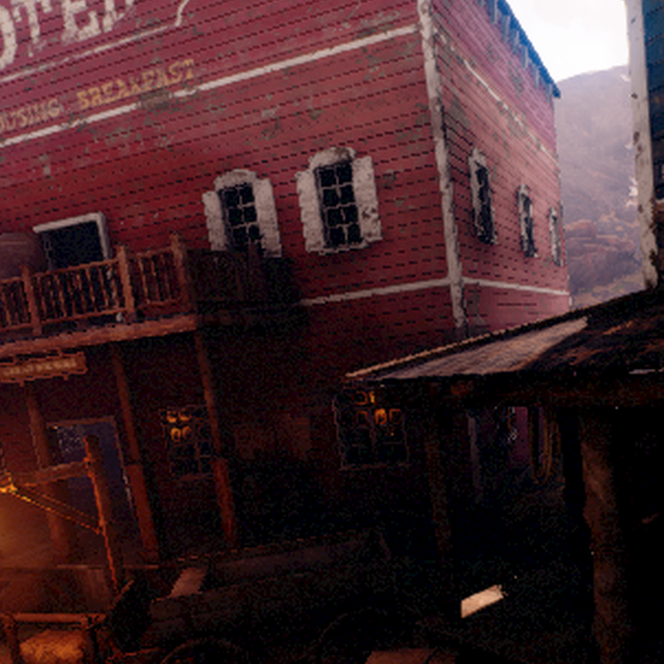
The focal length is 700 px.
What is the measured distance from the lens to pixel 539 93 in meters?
21.0

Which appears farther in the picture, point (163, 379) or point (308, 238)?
point (163, 379)

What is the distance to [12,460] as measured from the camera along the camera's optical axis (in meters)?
17.3

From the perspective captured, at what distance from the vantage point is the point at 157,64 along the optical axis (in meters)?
14.9

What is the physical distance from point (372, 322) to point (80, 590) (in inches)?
274

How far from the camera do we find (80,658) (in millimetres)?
9884

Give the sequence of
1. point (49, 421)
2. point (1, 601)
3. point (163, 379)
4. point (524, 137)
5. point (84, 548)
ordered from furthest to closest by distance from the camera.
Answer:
point (524, 137), point (49, 421), point (163, 379), point (84, 548), point (1, 601)

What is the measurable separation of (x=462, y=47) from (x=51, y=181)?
8604 mm

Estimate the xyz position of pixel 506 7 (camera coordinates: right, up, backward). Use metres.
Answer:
(4.04, 7.03, -16.87)

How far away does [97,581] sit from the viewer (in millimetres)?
12370

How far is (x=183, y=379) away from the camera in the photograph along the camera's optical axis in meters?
15.0

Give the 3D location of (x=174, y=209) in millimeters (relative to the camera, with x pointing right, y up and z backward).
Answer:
(-2841, 2157, -14858)

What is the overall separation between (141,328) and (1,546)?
7176mm

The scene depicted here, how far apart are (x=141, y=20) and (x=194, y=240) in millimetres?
3940

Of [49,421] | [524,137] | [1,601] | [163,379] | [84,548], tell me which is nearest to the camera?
[1,601]

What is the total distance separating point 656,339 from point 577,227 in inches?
1648

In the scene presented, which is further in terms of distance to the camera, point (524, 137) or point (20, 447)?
point (524, 137)

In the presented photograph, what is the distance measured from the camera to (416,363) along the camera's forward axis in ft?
23.3

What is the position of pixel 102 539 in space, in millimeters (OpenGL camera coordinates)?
(-4457, -4190, -14332)

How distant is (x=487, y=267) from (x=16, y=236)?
9574mm

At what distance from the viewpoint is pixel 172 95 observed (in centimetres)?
1471

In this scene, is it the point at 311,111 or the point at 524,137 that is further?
the point at 524,137

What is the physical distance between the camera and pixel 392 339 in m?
12.8
